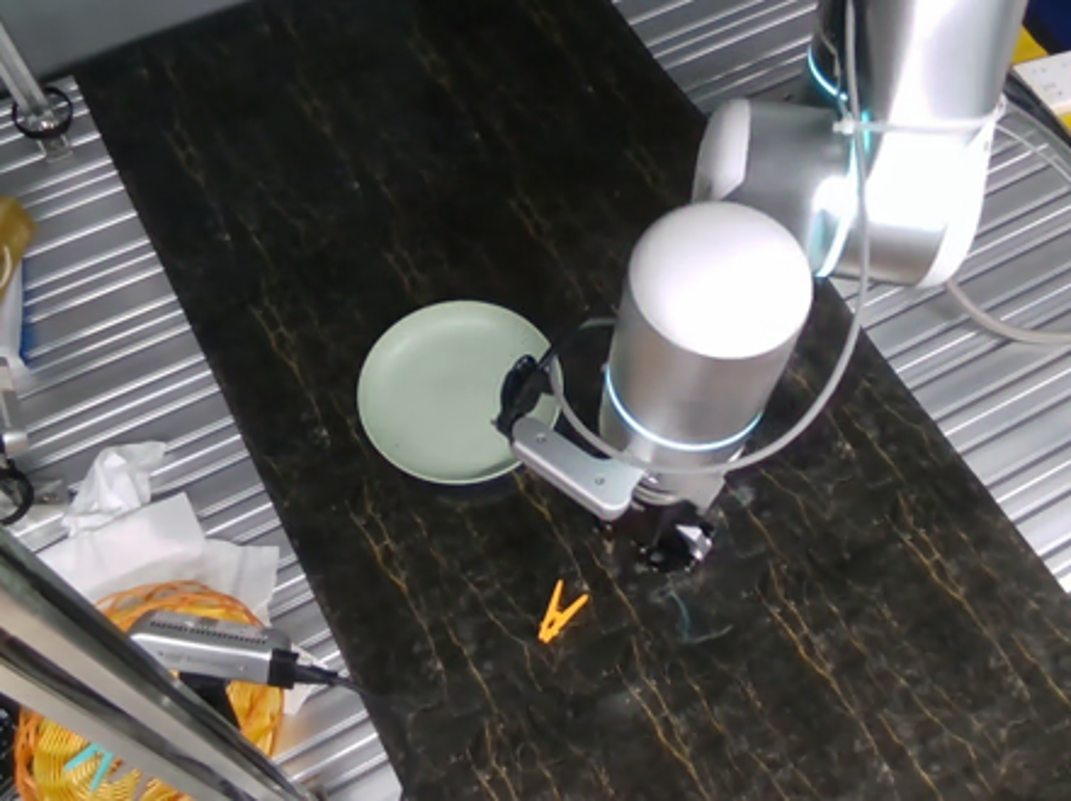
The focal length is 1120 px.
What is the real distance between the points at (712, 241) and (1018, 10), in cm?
22.7
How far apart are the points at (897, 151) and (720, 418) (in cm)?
18.1
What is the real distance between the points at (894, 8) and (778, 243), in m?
0.16
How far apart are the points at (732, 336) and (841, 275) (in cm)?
16.7
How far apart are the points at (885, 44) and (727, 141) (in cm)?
9.9
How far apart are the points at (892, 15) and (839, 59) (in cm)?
46.8
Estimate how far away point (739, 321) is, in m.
0.53
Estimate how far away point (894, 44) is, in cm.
60.8
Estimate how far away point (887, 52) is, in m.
0.61
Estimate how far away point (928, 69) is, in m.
0.61
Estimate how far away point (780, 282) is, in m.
0.53
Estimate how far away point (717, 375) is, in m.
0.57
